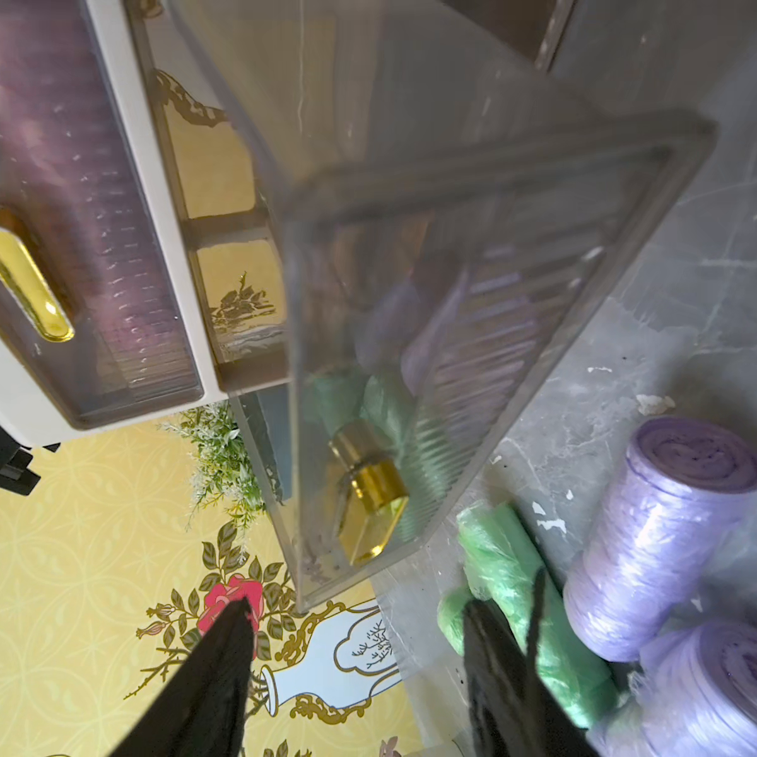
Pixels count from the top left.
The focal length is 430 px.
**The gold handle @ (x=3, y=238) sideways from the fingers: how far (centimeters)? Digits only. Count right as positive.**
-11.3

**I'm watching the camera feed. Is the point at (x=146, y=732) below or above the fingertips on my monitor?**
below

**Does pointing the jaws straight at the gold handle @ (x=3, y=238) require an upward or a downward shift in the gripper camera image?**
up

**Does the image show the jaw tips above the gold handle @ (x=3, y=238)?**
no

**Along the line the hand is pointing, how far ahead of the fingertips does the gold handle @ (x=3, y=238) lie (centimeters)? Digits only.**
8.0

